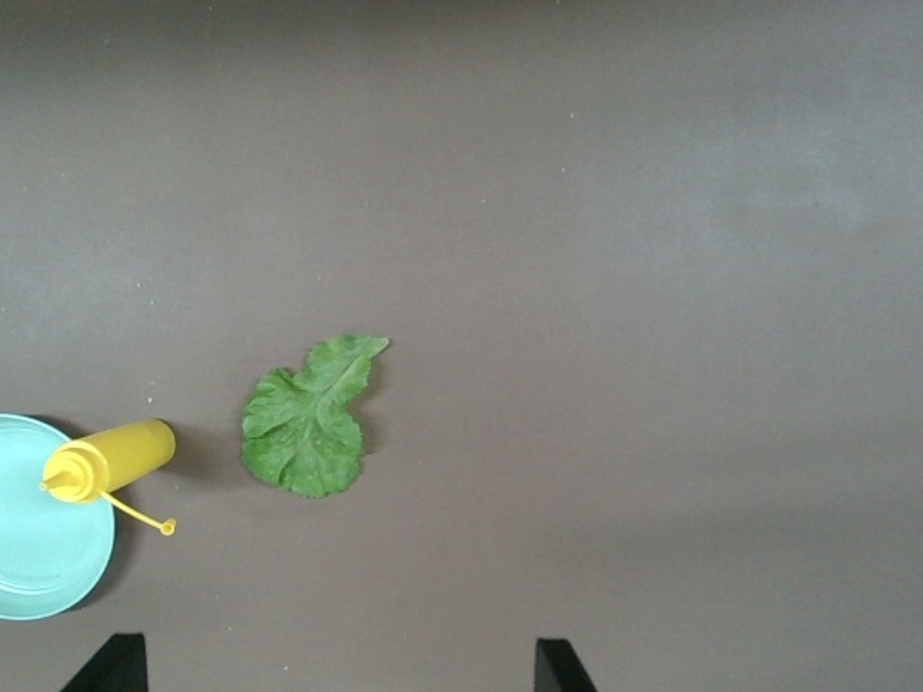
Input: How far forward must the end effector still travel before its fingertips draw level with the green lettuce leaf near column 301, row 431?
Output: about 43.7 centimeters
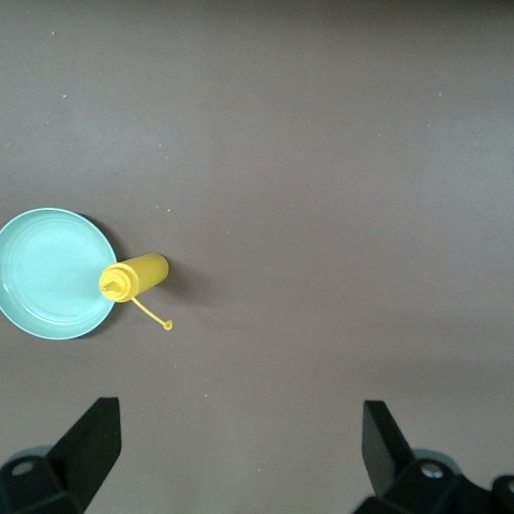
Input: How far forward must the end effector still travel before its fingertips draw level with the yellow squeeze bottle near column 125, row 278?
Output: about 32.0 centimeters
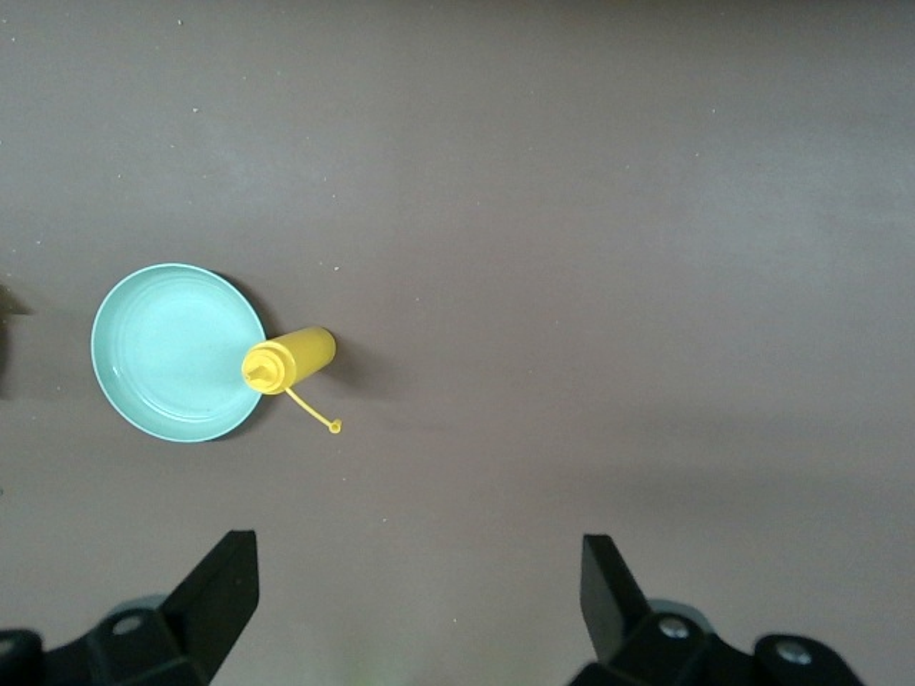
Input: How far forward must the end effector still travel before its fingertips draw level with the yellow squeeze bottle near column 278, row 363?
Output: about 30.8 centimeters
